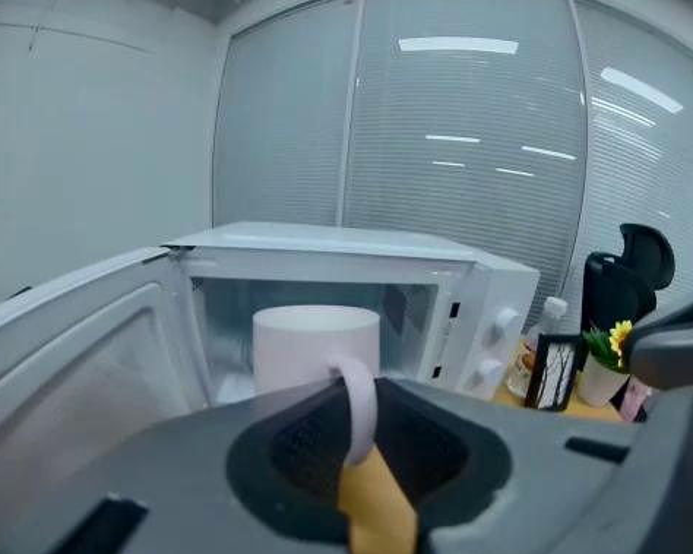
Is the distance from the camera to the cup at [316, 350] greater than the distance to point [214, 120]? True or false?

false

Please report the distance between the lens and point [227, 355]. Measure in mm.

331

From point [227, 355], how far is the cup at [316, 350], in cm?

29.5

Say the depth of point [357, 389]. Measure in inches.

4.0

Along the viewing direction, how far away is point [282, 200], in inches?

47.8

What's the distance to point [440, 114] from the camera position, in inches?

30.3

